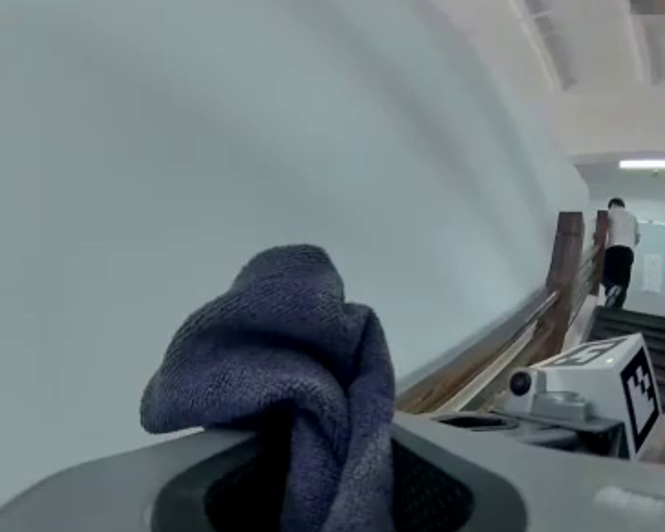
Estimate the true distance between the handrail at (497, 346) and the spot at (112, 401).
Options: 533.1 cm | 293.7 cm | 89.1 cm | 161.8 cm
89.1 cm
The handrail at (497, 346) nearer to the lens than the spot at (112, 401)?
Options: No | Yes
No
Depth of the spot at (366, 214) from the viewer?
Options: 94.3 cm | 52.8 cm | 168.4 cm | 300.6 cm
52.8 cm
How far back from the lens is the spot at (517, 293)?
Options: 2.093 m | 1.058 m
1.058 m
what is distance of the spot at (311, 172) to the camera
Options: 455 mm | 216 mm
455 mm
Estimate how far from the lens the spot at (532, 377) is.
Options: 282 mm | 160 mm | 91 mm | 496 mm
160 mm
